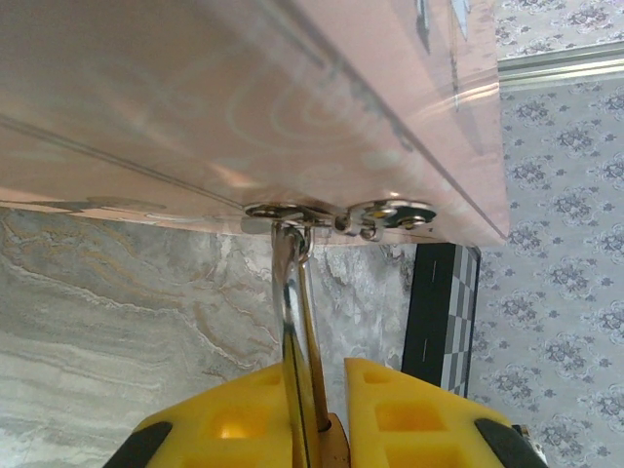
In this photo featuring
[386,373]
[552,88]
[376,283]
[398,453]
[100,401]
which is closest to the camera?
[398,453]

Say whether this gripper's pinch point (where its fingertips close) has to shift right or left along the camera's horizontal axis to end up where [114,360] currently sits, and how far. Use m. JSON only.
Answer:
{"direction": "left", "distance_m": 0.066}

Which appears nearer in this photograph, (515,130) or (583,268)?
(583,268)

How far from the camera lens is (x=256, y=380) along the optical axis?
0.077m

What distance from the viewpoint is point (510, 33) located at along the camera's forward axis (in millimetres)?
618

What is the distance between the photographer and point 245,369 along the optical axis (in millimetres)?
179

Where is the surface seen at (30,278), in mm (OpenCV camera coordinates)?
(-76, 12, 100)

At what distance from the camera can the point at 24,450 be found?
0.334ft

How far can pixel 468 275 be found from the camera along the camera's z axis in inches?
18.60

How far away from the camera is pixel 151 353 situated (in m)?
0.134

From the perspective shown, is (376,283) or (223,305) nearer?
(223,305)

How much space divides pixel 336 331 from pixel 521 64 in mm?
649

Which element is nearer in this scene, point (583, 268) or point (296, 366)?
point (296, 366)

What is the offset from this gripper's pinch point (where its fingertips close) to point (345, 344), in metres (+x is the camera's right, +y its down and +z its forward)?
(0.019, 0.043, 0.180)

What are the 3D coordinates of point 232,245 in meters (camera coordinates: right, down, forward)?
(-0.037, 0.005, 0.167)

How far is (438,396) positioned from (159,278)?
0.103 m

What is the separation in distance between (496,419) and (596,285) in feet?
2.076

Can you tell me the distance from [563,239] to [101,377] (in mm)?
661

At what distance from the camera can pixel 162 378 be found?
0.455 feet

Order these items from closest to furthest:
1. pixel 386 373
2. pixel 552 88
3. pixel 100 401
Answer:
pixel 386 373 → pixel 100 401 → pixel 552 88

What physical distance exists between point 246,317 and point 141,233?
0.222 ft

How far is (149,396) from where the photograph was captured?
0.134m

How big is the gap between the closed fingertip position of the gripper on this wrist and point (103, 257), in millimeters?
77

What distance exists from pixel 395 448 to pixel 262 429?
22mm

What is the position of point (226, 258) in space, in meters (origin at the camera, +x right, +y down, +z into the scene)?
(-0.039, 0.010, 0.164)

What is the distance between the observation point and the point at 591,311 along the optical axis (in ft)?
1.827

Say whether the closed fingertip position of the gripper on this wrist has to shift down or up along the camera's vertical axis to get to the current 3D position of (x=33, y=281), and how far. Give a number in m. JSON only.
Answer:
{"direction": "up", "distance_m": 0.023}
